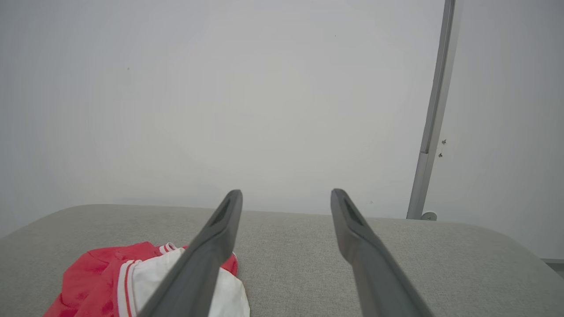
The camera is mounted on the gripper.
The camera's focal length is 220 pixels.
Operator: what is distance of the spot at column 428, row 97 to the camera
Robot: 51.5 centimeters
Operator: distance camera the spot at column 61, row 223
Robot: 49.6 centimeters
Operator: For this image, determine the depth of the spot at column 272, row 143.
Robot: 60.4 centimeters
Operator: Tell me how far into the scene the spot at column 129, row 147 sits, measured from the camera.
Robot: 67.0 centimeters
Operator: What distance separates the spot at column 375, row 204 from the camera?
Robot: 62.7 centimeters
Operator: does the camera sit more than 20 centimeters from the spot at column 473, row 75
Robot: yep
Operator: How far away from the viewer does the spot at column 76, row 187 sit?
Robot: 76.2 centimeters
